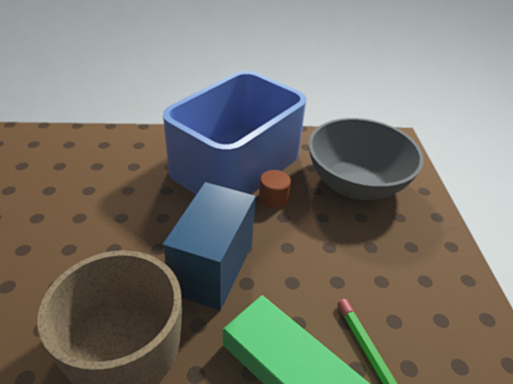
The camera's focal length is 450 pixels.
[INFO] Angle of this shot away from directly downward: 48 deg
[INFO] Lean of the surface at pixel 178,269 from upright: 0 deg
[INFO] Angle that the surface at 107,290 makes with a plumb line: 6 deg
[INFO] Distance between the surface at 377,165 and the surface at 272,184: 12 cm
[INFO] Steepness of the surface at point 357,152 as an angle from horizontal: 44 deg
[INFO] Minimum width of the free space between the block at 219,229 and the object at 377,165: 8 cm
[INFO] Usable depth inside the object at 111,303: 5 cm
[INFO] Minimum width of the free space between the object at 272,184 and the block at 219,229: 5 cm
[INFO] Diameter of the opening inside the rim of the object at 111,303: 7 cm
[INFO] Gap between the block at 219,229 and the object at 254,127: 3 cm
